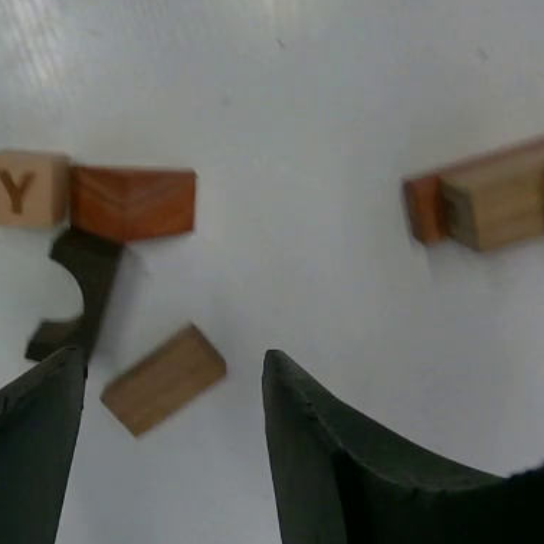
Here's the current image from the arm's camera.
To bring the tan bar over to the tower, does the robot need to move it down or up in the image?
Up.
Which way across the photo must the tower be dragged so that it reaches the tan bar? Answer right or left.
Left.
